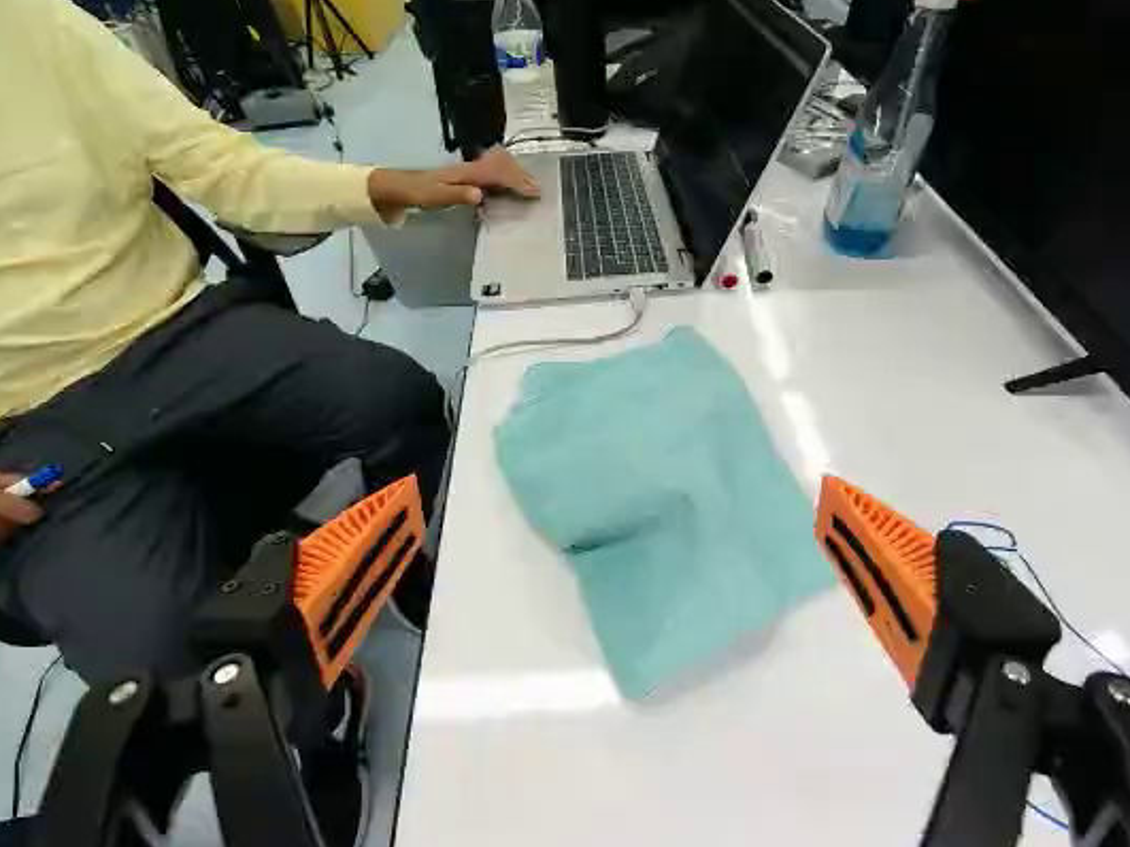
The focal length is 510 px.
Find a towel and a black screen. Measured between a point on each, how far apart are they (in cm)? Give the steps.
Towel: pixel (656, 499), depth ≈ 31.5 cm
Black screen: pixel (1122, 167), depth ≈ 34.2 cm
Difference across the image ≈ 39.2 cm
Depth difference = 34.2 − 31.5 = 2.7 cm
Straight-line distance = √(difference across the image² + depth difference²) = √(39.2² + 2.7²) = 39.3 cm
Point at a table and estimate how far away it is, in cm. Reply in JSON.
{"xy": [518, 786], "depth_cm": 25.1}
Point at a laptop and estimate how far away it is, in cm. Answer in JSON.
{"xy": [611, 220], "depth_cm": 57.9}
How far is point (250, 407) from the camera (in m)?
0.633
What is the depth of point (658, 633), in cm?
27.8
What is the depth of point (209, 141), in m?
0.636
